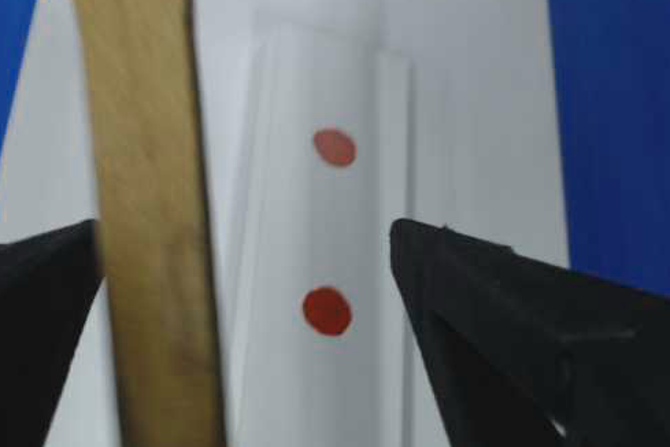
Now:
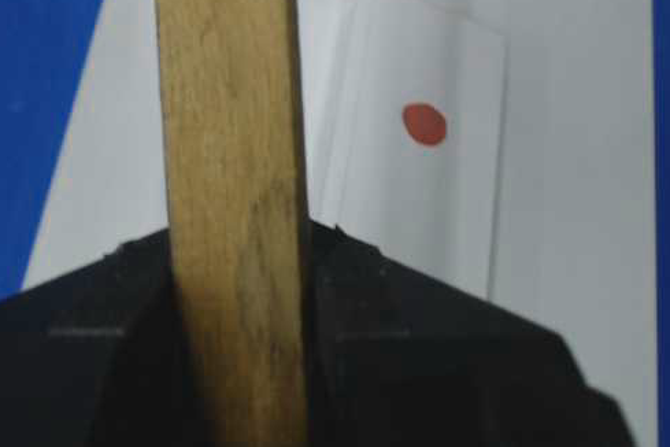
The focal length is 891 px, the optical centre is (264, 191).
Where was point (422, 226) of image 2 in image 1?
[338, 242]
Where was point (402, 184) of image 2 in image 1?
[316, 204]
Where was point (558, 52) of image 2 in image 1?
[462, 71]
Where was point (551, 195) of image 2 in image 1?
[463, 204]
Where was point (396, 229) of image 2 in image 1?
[313, 246]
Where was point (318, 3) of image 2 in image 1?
[231, 42]
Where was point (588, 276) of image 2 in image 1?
hidden
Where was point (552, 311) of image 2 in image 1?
hidden
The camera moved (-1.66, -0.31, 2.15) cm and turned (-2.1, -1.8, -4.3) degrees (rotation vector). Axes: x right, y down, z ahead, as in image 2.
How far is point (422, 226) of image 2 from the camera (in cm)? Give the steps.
Match in image 1: (338, 242)
Lens distortion: small
Corrected for the turn = (338, 242) rotated by (2.1, 1.8, 4.3) degrees = (363, 216)
Parallax in x = 363 − 422 = -59 px
Pixels from centre = 363 − 264 = 99 px
Depth = (focal length × move right − pixels from centre × move ahead) / parallax = (891 × (-1.66) − 99 × 2.15) / (-59) = (-1479.06 − 212.85) / (-59) = -1691.91 / (-59) = 28.7 cm
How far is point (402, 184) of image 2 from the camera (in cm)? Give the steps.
Match in image 1: (316, 204)
Lens distortion: small
Corrected for the turn = (316, 204) rotated by (2.1, 1.8, 4.3) degrees = (344, 176)
Parallax in x = 344 − 402 = -58 px
Pixels from centre = 344 − 264 = 80 px
Depth = (focal length × move right − pixels from centre × move ahead) / parallax = (891 × (-1.66) − 80 × 2.15) / (-58) = (-1479.06 − 172) / (-58) = -1651.06 / (-58) = 28.5 cm
